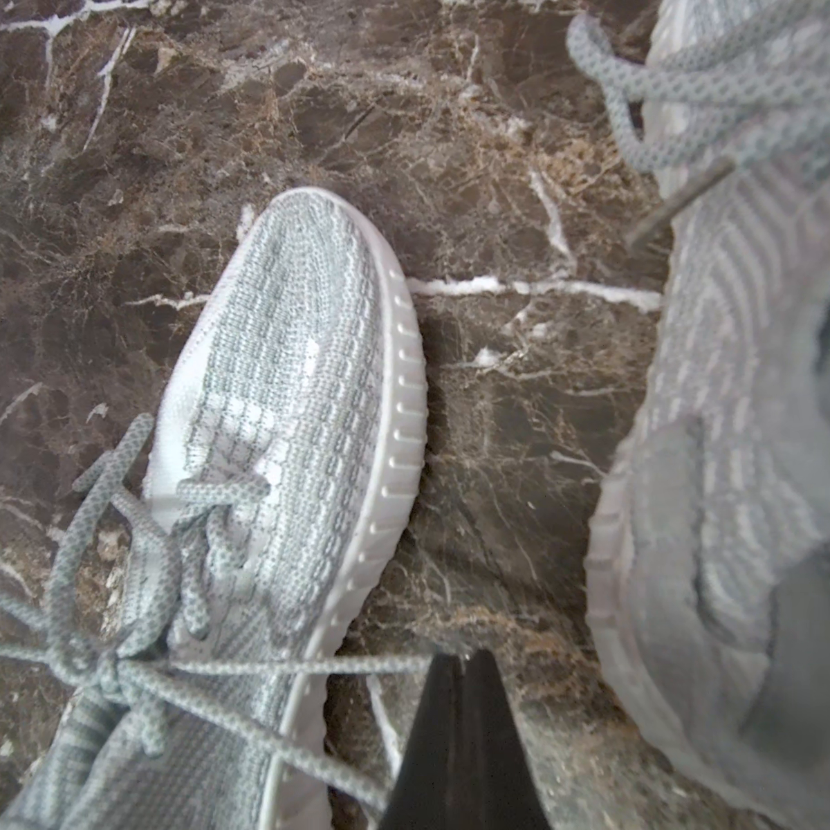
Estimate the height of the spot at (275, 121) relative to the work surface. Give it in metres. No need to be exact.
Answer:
0.00
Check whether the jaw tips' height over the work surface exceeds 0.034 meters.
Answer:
yes
